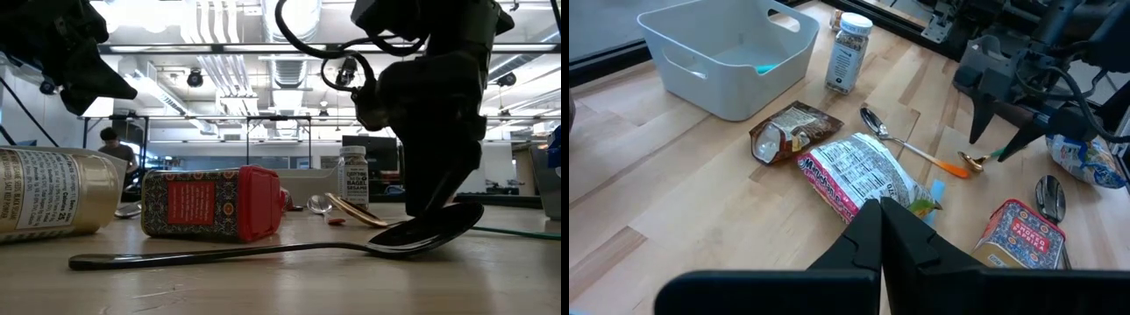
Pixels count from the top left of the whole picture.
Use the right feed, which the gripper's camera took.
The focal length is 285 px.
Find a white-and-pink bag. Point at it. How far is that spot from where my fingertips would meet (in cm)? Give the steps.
Where the fingertips would meet: at (878, 209), depth ≈ 11.0 cm
White-and-pink bag: at (863, 175), depth ≈ 26.6 cm
Forward = object depth - fingertip depth = 26.6 - 11.0 = 15.6 cm
Right of the fingertips ≈ 0.0 cm
Down from the fingertips ≈ -0.5 cm
Total distance = √(forward² + right² + down²) = √(15.6² + 0.0² + (-0.5)²) = 15.6 cm
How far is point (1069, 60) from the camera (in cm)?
33.5
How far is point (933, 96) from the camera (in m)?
0.514
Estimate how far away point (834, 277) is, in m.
0.035
